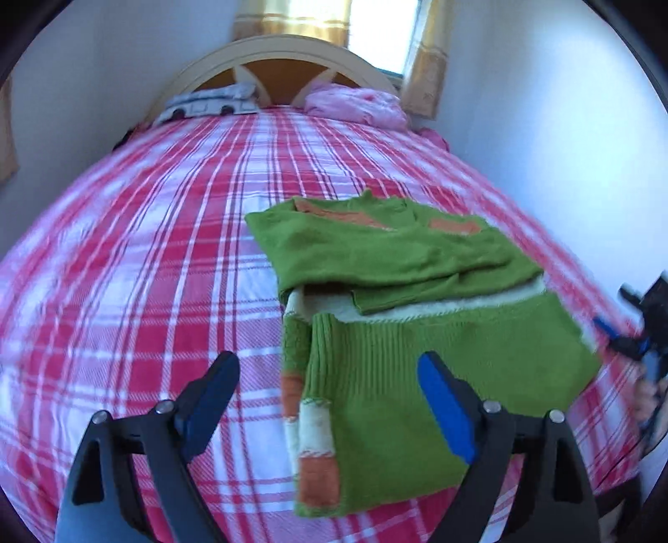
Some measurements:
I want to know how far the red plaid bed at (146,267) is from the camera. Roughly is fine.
The red plaid bed at (146,267) sits 24 cm from the camera.
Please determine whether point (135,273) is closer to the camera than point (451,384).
no
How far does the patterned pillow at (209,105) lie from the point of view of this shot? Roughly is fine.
From where the picture was taken, the patterned pillow at (209,105) is about 98 cm away.
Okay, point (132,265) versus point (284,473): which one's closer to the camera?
Of the two, point (132,265) and point (284,473), the one nearest the camera is point (284,473).
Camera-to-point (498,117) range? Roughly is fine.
Along the camera's viewing axis, point (498,117) is 134 cm out.
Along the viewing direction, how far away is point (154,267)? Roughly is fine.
Point (154,267) lies at roughly 25 cm from the camera.
